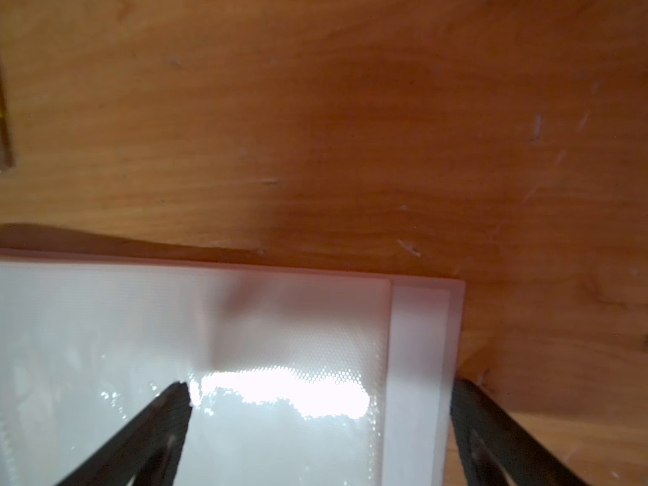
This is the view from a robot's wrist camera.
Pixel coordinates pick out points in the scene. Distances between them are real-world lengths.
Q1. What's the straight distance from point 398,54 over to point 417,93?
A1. 12 millimetres

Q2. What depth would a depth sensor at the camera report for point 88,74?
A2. 97 millimetres

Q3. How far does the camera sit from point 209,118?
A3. 93 millimetres

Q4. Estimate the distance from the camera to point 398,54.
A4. 81 millimetres

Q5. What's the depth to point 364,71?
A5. 83 millimetres

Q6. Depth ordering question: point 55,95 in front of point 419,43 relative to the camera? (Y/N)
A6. N

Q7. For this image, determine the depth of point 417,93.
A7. 82 millimetres

